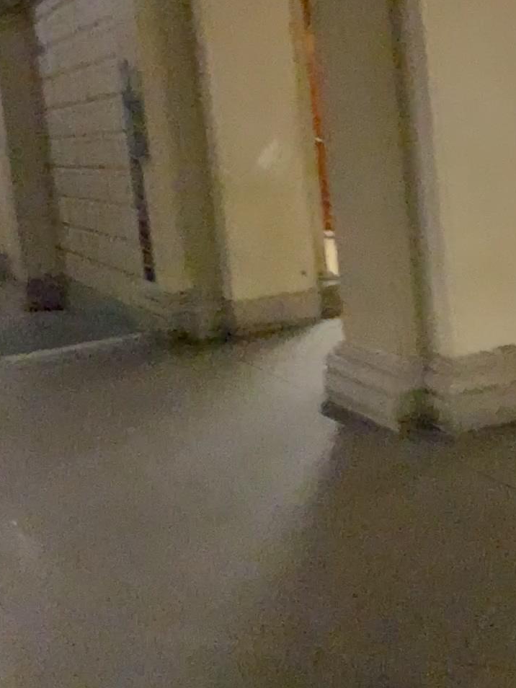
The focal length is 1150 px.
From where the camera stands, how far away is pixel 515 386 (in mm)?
4800

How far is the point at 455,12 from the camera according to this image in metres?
4.59

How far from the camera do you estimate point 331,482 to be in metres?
4.33

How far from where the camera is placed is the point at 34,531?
4.11m

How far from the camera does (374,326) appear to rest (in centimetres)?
498

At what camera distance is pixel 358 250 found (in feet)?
16.2

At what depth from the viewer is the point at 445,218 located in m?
4.71

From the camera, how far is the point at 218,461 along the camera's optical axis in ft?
15.5

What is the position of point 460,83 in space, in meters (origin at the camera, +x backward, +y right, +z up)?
(-4.65, 0.84, 1.07)

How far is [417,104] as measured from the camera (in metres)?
4.62
